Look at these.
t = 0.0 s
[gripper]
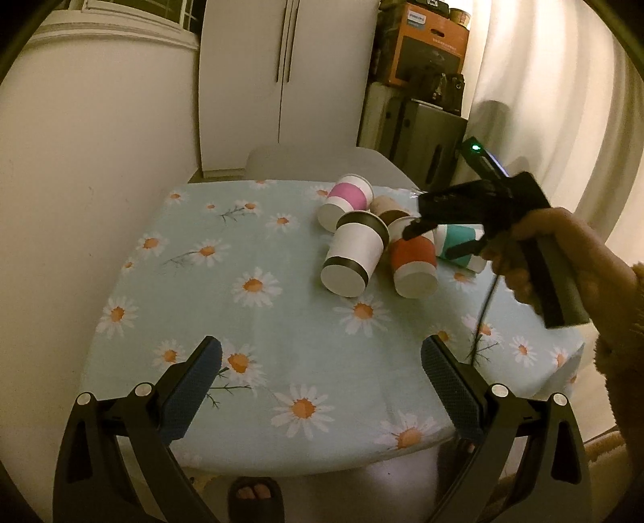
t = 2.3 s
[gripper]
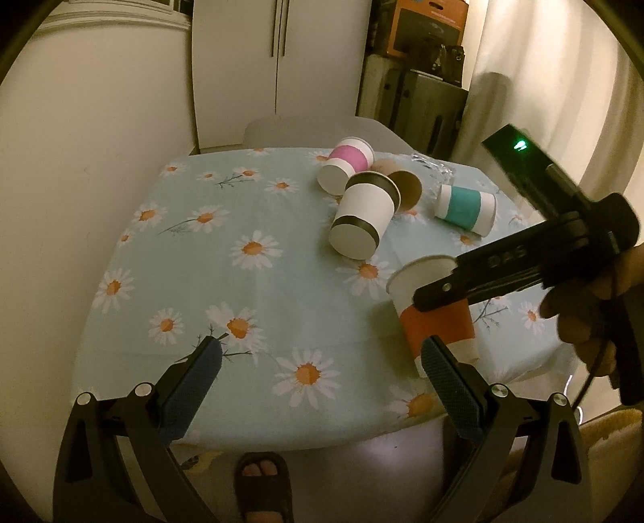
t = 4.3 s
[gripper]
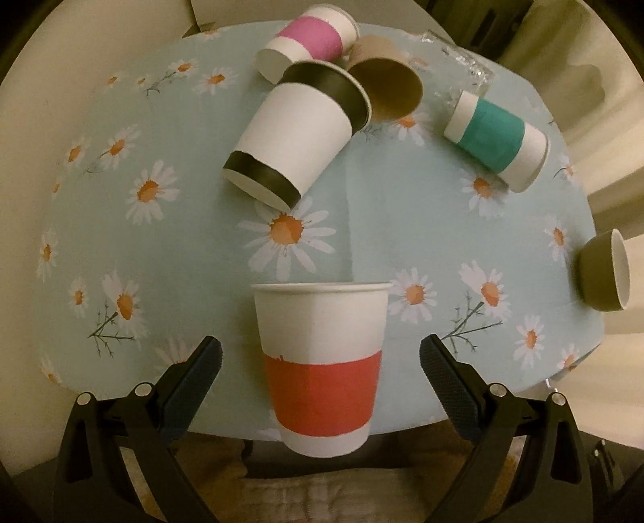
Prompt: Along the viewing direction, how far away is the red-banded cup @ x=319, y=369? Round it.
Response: 0.10 m

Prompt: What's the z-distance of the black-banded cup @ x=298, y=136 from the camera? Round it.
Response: 0.13 m

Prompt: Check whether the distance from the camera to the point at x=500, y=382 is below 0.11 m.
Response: No

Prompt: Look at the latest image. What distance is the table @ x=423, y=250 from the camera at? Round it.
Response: 0.18 m

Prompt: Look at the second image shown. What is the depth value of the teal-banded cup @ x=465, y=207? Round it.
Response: 0.32 m

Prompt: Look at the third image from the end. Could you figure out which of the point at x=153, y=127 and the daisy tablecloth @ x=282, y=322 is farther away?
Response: The point at x=153, y=127

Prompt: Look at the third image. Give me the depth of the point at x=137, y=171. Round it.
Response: 0.17 m

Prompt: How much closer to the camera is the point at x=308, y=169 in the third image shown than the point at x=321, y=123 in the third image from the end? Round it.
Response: 1.21 m

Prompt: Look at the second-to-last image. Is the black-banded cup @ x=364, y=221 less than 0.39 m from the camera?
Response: Yes

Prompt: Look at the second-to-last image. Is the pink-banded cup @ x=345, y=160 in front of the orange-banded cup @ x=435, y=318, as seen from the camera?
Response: No

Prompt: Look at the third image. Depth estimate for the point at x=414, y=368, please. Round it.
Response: 0.16 m

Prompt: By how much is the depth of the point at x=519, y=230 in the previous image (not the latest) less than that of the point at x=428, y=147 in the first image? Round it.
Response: 0.64 m

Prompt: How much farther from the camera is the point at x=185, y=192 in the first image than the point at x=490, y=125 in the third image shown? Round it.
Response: 0.30 m

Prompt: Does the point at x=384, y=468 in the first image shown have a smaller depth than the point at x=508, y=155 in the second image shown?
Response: No

